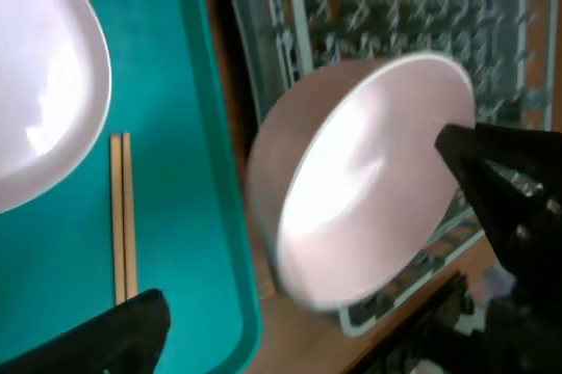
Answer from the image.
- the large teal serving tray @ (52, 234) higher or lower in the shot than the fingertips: higher
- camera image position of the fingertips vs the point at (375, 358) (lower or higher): higher
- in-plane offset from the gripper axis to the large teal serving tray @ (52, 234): left 19.0 cm, then down 5.8 cm
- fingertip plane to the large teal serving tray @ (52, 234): 12.2 cm
